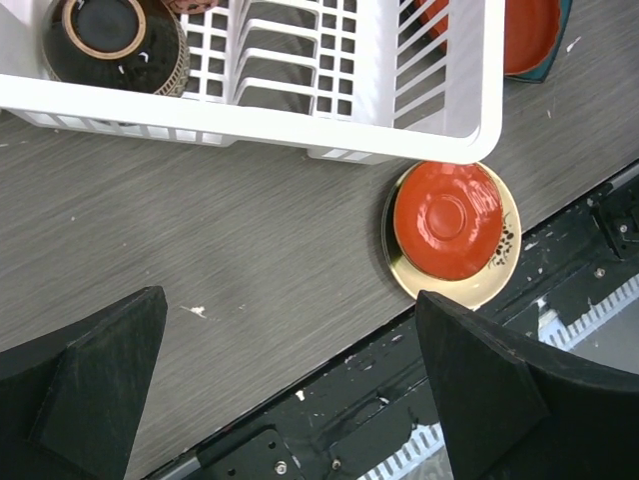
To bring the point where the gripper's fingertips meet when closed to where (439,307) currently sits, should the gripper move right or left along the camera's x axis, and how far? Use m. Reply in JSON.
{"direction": "right", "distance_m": 0.046}

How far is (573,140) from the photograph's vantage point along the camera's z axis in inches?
19.37

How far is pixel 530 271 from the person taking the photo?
468 millimetres

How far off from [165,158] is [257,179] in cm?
8.2

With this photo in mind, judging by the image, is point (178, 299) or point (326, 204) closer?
point (178, 299)

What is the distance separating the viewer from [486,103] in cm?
28.6

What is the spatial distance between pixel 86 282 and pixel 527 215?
436 millimetres

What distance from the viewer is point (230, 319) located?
377 mm

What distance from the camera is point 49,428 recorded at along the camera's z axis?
0.251 feet

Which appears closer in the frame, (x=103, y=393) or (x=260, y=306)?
(x=103, y=393)

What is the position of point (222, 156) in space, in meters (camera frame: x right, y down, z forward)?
(-0.087, -0.074, 0.380)

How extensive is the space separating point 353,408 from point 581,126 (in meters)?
0.40

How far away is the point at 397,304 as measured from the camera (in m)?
0.42

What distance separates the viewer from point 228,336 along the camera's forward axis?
14.79 inches

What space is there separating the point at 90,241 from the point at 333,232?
21.2 cm

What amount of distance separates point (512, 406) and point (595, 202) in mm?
496

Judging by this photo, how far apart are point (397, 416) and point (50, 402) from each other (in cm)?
38.5

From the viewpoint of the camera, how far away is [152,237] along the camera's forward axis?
36.1cm

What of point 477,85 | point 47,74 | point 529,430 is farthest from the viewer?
point 47,74

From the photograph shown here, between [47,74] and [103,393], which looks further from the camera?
[47,74]

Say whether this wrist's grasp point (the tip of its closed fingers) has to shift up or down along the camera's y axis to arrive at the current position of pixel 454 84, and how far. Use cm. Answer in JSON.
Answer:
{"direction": "up", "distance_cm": 13.0}

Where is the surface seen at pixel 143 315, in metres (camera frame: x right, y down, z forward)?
(-0.052, 0.022, 0.125)

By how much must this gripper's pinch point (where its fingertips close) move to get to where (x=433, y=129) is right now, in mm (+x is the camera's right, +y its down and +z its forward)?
(97, -102, 181)

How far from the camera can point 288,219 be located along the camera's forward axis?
1.297ft

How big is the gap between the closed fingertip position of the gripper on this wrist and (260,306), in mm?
243

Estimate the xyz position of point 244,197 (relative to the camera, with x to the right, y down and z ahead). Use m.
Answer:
(-0.068, -0.038, 0.384)

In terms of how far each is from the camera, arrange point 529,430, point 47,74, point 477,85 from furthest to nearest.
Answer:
point 47,74
point 477,85
point 529,430
